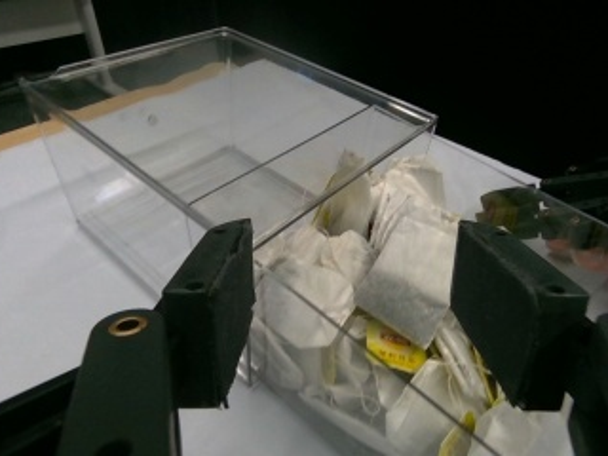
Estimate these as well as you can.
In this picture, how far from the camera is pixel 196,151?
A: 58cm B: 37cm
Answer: B
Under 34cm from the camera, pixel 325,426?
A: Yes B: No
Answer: A
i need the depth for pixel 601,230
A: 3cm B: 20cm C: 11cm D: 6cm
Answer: B
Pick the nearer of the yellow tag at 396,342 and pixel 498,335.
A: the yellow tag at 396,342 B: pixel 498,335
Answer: B
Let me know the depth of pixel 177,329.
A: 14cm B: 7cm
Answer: B
